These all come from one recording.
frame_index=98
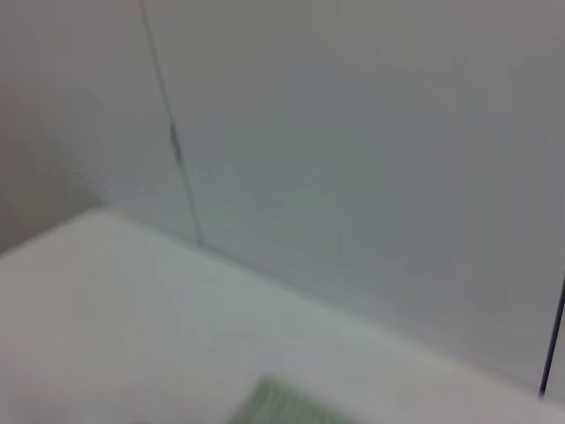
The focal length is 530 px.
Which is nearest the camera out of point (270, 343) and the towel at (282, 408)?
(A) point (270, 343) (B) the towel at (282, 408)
B
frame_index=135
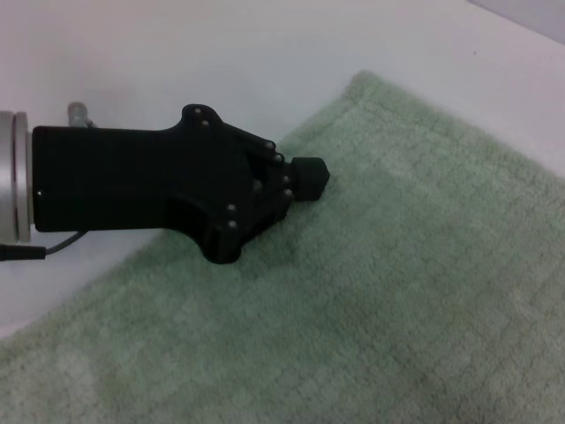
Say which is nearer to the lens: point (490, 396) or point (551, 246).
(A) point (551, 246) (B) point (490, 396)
B
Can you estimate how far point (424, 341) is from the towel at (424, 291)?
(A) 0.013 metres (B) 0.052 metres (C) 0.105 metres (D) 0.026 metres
D
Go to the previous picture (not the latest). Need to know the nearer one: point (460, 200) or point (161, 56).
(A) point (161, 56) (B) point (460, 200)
B
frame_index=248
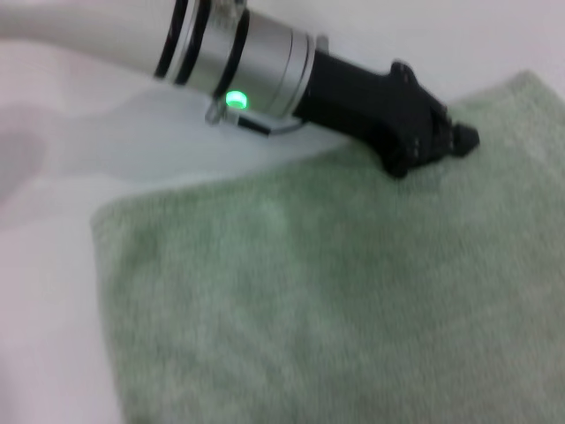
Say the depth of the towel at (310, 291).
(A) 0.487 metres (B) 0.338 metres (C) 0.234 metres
B
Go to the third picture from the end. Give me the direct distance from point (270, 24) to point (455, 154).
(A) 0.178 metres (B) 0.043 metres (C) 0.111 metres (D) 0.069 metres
A
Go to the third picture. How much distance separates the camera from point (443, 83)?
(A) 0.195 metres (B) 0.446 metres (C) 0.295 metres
B
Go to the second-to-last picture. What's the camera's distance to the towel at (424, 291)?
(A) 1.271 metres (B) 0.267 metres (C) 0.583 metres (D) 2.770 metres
B
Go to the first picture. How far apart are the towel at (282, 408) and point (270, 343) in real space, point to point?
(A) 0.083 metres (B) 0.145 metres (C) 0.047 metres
A
